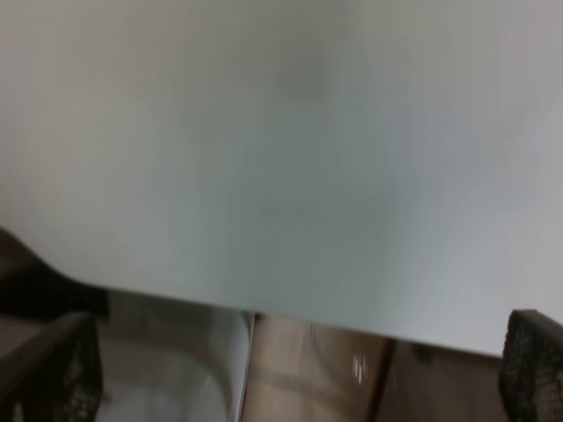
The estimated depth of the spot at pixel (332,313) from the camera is 28.6 cm.
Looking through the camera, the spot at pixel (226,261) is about 28.3 cm away.
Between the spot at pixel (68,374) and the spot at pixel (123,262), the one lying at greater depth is the spot at pixel (123,262).
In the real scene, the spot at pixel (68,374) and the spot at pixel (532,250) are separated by 23.7 cm, point to point.
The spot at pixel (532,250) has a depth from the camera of 27.5 cm.
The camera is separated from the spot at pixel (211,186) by 27.6 cm.
